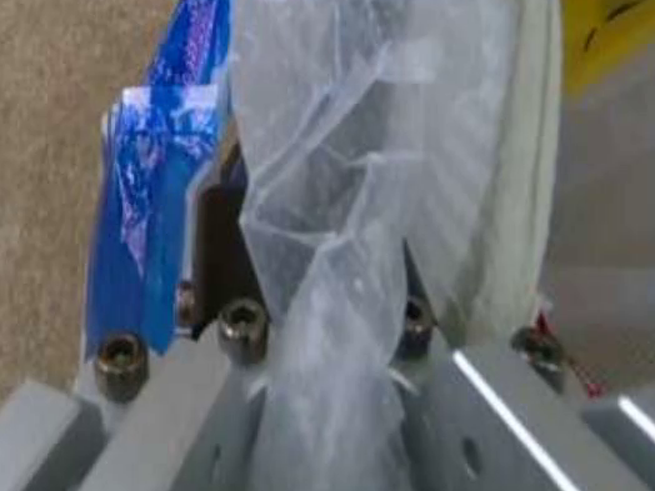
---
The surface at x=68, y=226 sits 341 mm from the camera.
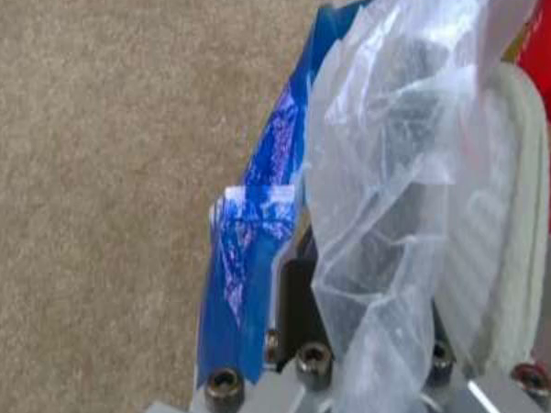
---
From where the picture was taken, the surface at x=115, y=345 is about 353 mm away.
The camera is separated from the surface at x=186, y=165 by 414 mm.
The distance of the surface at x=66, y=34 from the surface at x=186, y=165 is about 155 mm.
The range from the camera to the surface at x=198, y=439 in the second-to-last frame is 76 mm.
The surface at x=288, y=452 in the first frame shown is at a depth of 98 mm.
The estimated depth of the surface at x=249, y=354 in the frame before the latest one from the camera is 98 mm.
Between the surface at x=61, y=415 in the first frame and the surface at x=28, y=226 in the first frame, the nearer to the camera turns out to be the surface at x=61, y=415 in the first frame.
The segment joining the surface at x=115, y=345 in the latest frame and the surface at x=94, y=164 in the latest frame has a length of 125 mm.
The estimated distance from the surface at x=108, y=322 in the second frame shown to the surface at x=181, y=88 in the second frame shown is 179 mm.
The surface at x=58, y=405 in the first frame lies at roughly 77 mm from the camera.
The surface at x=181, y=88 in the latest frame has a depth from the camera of 442 mm.
